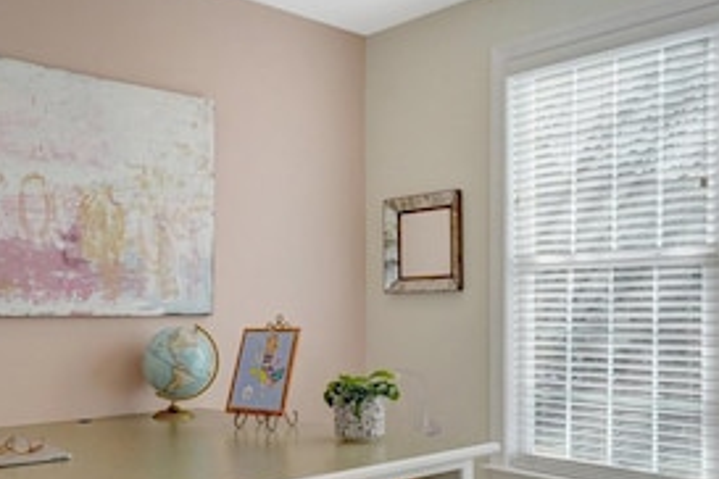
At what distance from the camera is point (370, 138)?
175 inches

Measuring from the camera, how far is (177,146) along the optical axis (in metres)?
3.60

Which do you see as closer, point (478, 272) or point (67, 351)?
point (67, 351)

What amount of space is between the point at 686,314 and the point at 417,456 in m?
1.37

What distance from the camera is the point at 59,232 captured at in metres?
3.19

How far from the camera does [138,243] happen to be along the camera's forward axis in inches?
135

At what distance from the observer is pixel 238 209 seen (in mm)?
3872

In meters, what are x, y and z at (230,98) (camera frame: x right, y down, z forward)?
(-0.60, -0.64, 3.87)

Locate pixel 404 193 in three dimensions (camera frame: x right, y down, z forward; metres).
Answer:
(0.22, -0.22, 4.27)

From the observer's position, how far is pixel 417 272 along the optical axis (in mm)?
4155

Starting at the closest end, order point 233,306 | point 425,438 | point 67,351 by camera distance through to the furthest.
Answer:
point 425,438
point 67,351
point 233,306

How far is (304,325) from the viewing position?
4.11m

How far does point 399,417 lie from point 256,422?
1.24 metres

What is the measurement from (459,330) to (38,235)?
194cm

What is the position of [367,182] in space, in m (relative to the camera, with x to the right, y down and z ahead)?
(0.03, -0.29, 4.44)

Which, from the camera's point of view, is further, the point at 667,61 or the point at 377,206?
the point at 377,206

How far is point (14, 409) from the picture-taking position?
10.0 feet

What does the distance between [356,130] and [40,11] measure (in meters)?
1.73

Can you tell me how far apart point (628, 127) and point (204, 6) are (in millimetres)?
1900

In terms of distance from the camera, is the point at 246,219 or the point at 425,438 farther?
the point at 246,219

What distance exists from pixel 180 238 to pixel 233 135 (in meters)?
0.59

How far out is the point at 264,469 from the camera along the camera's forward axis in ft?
7.22

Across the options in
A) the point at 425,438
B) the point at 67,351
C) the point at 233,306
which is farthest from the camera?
the point at 233,306
